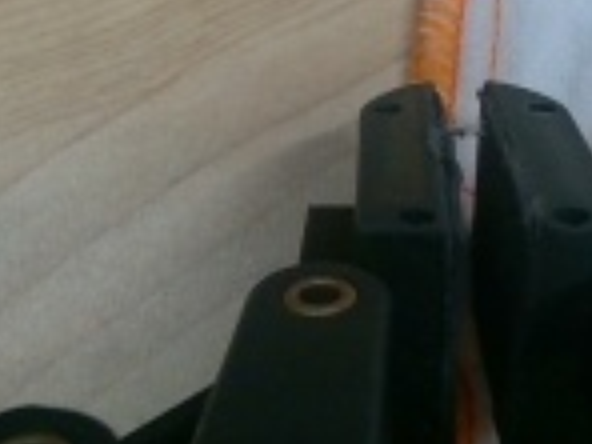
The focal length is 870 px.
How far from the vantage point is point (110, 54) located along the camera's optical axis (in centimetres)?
12.4

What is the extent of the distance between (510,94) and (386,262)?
0.030 meters

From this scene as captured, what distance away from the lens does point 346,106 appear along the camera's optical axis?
11.9 cm

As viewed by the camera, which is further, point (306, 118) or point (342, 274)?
point (306, 118)

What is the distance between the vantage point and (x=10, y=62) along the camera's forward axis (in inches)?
4.91

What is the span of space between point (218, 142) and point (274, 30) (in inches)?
0.74

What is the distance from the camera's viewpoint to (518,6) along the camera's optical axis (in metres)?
0.123

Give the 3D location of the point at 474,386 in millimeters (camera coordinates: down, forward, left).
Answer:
(17, 91, -19)

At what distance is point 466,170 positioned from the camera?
0.325 feet

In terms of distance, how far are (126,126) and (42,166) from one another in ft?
0.040

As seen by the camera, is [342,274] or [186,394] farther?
[186,394]

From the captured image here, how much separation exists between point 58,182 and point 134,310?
0.021 m

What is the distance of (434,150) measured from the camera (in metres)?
0.087

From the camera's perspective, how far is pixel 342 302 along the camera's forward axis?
0.073 m

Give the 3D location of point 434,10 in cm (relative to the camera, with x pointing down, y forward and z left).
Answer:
(-3.1, 12.3, -2.0)

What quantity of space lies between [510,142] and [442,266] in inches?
0.71

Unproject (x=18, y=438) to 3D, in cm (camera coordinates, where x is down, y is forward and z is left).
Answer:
(1.5, 6.5, 1.9)

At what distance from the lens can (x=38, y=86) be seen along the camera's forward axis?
123mm

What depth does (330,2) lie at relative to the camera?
0.409 ft

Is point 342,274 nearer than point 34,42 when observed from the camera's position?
Yes

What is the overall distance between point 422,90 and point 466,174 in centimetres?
1.1
